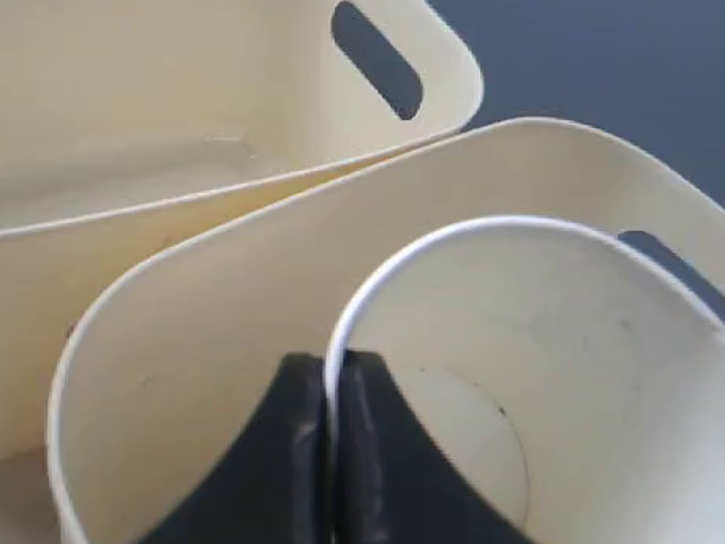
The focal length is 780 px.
**Which is further off, the surface at (414,13) or the surface at (218,184)?**
The surface at (218,184) is more distant.

**I'd like the distance from the camera to the surface at (597,405).**
161 mm or so.

**camera to the surface at (419,457) distance pls**
89 mm from the camera.

**is the surface at (702,489) further away than 63 mm from cam**
yes

**What's the camera depth reading for the surface at (411,486)?**
83 mm or so.

